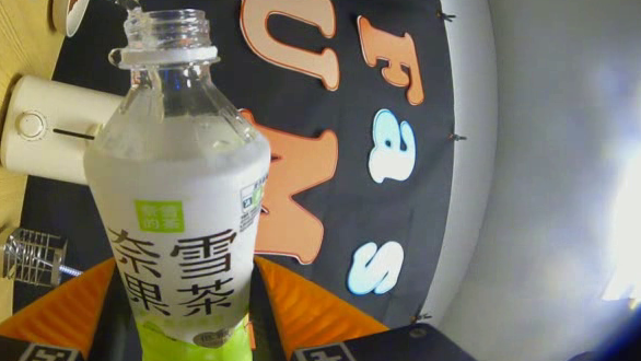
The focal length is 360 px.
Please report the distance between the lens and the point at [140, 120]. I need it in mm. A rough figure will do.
81 mm.
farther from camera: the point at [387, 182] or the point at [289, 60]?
The point at [387, 182].
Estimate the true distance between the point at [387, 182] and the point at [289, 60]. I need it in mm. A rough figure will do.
443 mm.
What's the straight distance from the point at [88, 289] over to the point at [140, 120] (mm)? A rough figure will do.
75 mm.
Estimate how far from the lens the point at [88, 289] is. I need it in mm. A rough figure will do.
102 mm.
